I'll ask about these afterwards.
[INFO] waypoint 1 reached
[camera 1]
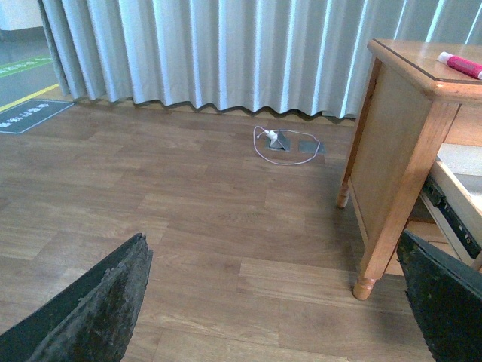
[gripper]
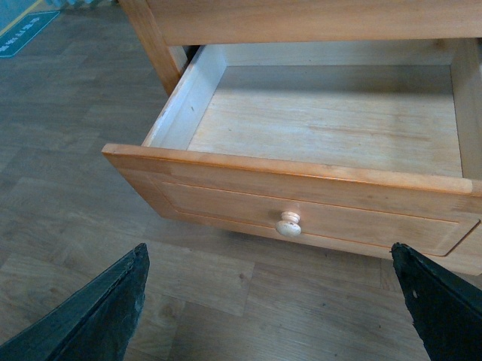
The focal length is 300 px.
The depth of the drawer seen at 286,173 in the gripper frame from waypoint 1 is 234 millimetres.
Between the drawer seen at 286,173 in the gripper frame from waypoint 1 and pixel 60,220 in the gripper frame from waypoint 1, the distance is 792 millimetres.
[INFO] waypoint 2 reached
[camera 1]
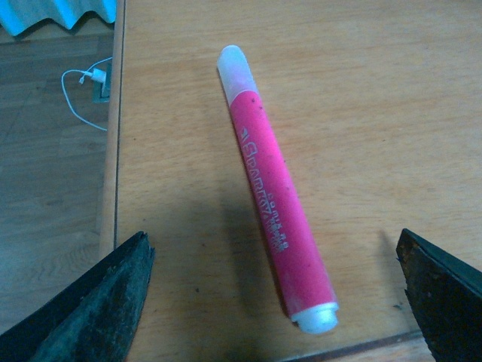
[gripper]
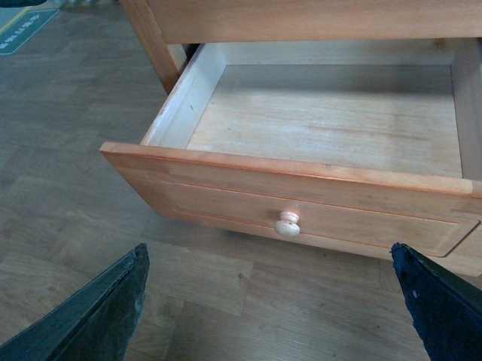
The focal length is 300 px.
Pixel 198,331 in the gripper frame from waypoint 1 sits 572 millimetres from the camera.
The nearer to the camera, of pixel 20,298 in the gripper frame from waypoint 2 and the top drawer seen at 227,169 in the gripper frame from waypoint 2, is the top drawer seen at 227,169 in the gripper frame from waypoint 2.
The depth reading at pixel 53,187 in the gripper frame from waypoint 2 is 883 millimetres.
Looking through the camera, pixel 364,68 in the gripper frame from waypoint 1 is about 434 millimetres away.
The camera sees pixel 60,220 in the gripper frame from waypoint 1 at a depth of 812 millimetres.
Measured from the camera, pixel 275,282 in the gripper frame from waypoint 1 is 594 millimetres away.
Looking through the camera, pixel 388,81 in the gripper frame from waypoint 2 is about 407 millimetres away.
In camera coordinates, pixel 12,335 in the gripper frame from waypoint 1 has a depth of 651 millimetres.
